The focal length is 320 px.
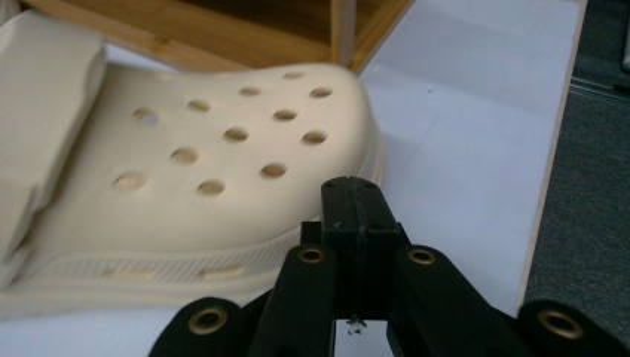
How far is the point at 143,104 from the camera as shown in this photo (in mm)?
138

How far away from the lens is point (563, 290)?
0.77m

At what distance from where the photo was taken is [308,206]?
4.97 inches

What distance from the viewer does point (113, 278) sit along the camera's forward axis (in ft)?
0.43

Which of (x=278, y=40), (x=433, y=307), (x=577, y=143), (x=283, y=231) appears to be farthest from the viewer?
(x=577, y=143)

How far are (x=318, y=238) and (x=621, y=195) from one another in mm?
1163

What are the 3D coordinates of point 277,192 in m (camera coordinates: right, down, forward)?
(-0.014, 0.005, 0.124)

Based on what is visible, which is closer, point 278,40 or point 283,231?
point 283,231

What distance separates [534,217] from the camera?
177mm

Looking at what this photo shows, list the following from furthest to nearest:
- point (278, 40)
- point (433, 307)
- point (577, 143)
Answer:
point (577, 143)
point (278, 40)
point (433, 307)

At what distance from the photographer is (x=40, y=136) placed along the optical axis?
11.5 centimetres

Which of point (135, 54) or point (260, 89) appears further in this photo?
point (135, 54)

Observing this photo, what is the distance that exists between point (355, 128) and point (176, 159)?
74mm

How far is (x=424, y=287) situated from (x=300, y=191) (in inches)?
2.84

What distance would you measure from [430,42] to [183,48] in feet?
0.66

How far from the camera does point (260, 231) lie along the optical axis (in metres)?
0.12

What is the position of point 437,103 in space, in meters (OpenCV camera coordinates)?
(0.086, -0.052, 0.226)

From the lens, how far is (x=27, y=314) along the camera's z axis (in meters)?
0.16

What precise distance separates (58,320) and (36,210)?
8.2 cm

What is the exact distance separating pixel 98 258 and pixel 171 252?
0.03 m

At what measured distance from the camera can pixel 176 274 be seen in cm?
13.1

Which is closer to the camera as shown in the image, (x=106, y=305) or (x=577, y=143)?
(x=106, y=305)

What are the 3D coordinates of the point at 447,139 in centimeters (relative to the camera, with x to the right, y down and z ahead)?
(8.6, -2.5, 20.8)
